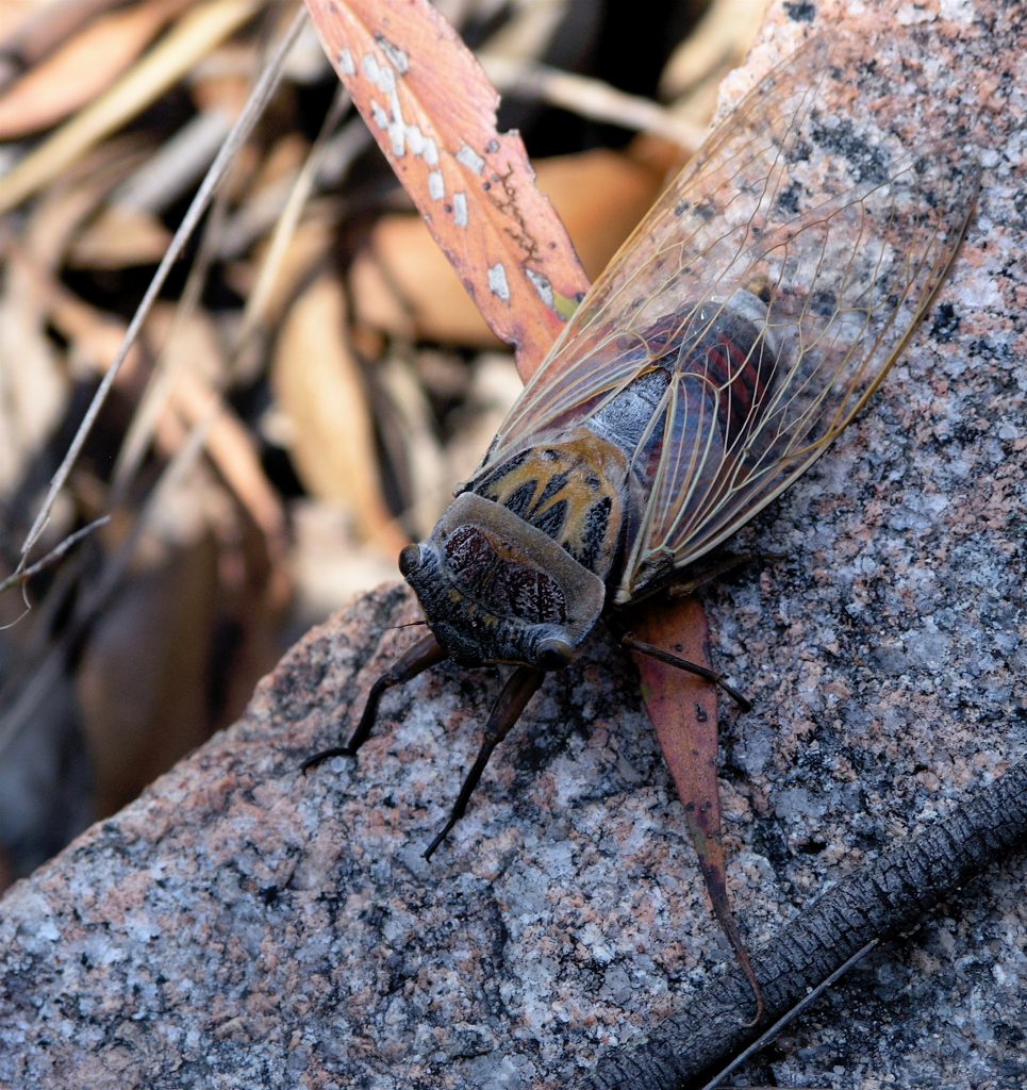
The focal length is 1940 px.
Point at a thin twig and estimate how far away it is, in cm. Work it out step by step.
Location: (166, 266)
Opposite edges: (22, 554), (301, 13)
Size in pixels = sqrt((301 - 22)^2 + (554 - 13)^2) = 609 px
True size: about 3.0 cm
Distance = focal length * true size / size in pixels = 1940 * 3.0 / 609 = 9.6 cm
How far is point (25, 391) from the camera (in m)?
0.138
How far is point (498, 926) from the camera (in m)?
0.090
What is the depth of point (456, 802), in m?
0.092
